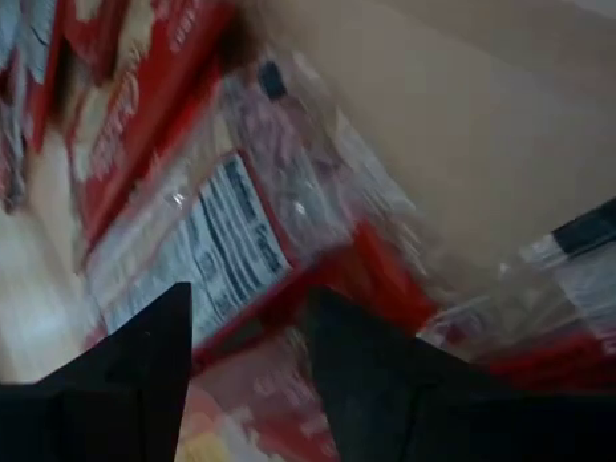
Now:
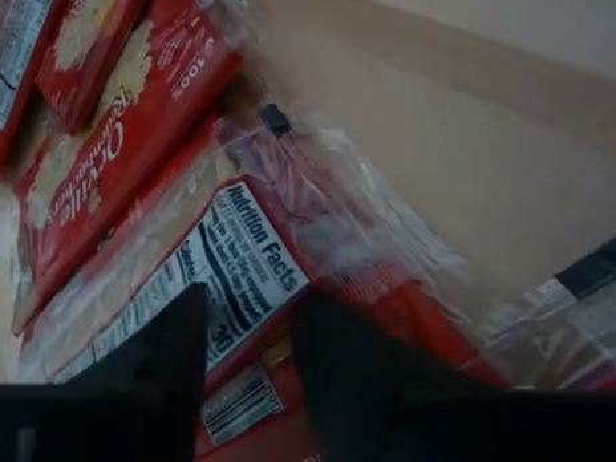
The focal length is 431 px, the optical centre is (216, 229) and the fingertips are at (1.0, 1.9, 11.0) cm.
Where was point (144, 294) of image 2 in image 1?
[163, 251]
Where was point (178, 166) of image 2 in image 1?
[186, 126]
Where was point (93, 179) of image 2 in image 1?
[119, 134]
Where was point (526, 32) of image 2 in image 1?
out of view
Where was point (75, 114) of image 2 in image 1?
[98, 67]
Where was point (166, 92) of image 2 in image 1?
[168, 46]
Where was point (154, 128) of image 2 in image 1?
[161, 83]
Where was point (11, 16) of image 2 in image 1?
out of view
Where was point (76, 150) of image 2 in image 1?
[104, 104]
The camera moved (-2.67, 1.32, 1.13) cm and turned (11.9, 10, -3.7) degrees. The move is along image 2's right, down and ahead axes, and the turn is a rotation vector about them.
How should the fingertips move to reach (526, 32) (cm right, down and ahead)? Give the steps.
Match in image 1: out of view, so can't triangulate
Depth ≈ 10.5 cm
Right of the camera ≈ 7.7 cm
Down from the camera ≈ -4.9 cm
Offset = (right, down, depth) - fingertips = (7.7, -4.9, 10.5) - (1.0, 1.9, 11.0) = (6.7, -6.8, -0.5) cm
Between the fingers? no
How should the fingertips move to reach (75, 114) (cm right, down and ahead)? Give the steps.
Match in image 1: (98, 67)
Lens distortion: small
With the camera's turn undone = (98, 67) rotated by (-11.9, -10, 3.7) degrees = (30, 147)
Shift in x = 30 - 75 = -45 px
Pixels from centre = 30 - 216 = -186 px
Depth = (focal length * move right - pixels from centre * move ahead) / shift = (431 * (-2.67) - (-186) * 1.13) / (-45) = (-1150.77 - (-210.18)) / (-45) = -940.59 / (-45) = 20.9 cm
Right of the camera = (x - centre x) * depth / focal length = (75 - 216) * 20.9 / 431 = -6.8 cm
Down from the camera = (y - centre y) * depth / focal length = (114 - 229) * 20.9 / 431 = -5.6 cm
Offset = (right, down, depth) - fingertips = (-6.8, -5.6, 20.9) - (1.0, 1.9, 11.0) = (-7.8, -7.5, 9.9) cm
Between the fingers? no
